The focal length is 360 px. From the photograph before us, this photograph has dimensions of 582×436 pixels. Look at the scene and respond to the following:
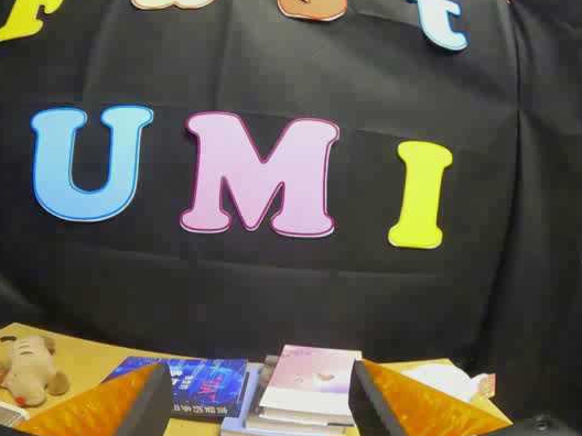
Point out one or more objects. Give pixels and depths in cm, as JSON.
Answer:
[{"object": "small plush toy", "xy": [27, 369], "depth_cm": 48.0}, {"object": "blue book", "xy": [198, 382], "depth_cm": 56.1}]

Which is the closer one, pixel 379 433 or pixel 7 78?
pixel 379 433

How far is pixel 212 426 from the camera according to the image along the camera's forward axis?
507 mm

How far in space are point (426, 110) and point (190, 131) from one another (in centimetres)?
60.2

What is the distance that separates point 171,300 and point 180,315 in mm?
50

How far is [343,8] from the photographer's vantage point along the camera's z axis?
831 mm

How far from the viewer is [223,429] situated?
46.8cm

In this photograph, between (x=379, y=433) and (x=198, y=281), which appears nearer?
(x=379, y=433)

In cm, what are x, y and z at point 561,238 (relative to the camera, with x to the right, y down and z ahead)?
(72.7, 6.0, 76.9)

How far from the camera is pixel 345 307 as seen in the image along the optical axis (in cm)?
87.4

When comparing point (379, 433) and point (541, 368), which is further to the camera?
point (541, 368)

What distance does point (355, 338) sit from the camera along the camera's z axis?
883 mm

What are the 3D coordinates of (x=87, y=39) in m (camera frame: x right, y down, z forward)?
(-0.548, -0.570, 0.761)

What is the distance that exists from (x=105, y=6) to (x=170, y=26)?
0.799 ft

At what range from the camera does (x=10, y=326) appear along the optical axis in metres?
0.75

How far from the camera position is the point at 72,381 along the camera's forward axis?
1.841 ft

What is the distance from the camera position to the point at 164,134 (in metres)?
0.81

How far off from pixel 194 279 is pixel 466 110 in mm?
881
